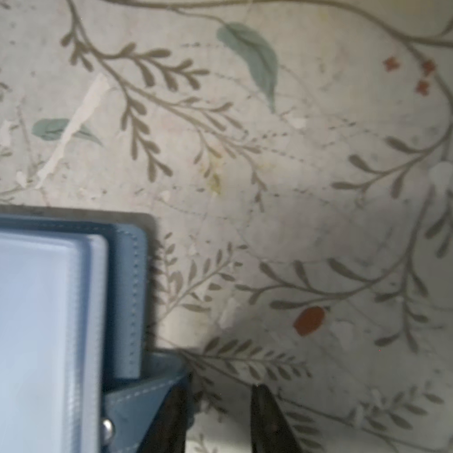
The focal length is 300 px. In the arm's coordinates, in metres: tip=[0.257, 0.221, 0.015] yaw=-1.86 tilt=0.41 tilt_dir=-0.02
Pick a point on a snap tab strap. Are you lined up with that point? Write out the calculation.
Snap tab strap: pixel (142, 399)
Going straight down, the gripper lands at: (226, 392)
Gap right in the image: about -0.025 m
Gap up in the image: about 0.002 m
Image right, in the arm's axes = (cos(yaw), sin(yaw)) = (cos(-1.86), sin(-1.86)) = (-0.285, -0.958)
Image up, in the arm's axes = (-sin(yaw), cos(yaw)) = (0.958, -0.285)
Move = gap right * image right + gap up * image up = -0.025 * (-0.285, -0.958) + 0.002 * (0.958, -0.285) = (0.009, 0.023) m
New position = tip + move = (0.257, 0.221) + (0.009, 0.023) = (0.266, 0.244) m
Distance to move = sqrt(0.009^2 + 0.023^2) = 0.025 m
Lined up (within 0.02 m)? 0.025 >= 0.02, so no
